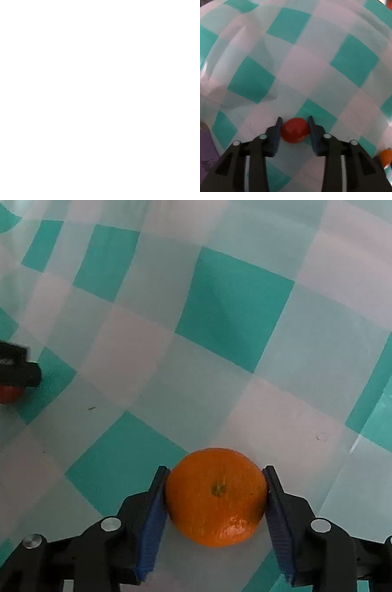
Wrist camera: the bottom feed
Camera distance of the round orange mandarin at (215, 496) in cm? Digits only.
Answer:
9.1
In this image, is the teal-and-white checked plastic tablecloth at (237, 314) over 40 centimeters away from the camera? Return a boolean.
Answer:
False
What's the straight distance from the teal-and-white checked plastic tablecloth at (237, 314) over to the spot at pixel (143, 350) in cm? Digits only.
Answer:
6.6
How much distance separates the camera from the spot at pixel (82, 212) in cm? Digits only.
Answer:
18.8
